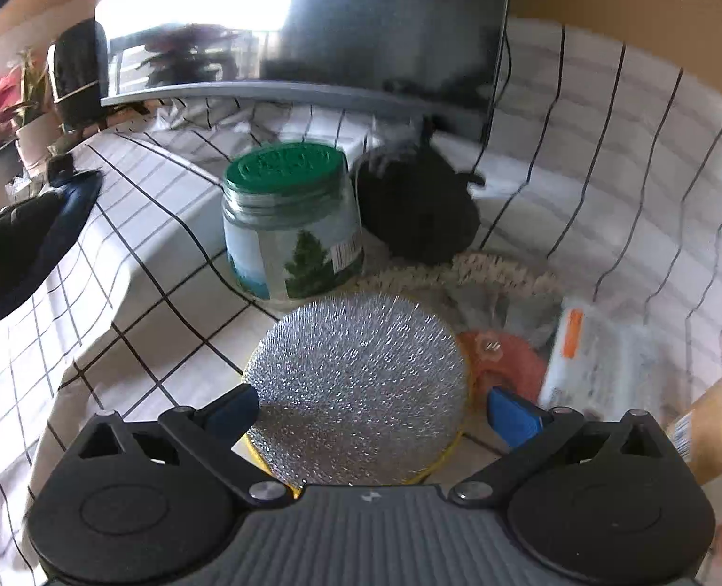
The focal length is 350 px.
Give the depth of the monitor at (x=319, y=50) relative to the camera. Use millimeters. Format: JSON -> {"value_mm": 205}
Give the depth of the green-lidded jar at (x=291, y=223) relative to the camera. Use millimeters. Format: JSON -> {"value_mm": 163}
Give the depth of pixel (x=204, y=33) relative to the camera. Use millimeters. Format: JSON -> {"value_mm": 261}
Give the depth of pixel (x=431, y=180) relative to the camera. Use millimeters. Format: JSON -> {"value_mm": 187}
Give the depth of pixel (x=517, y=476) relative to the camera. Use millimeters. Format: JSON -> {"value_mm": 58}
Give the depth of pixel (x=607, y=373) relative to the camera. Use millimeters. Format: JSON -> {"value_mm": 144}
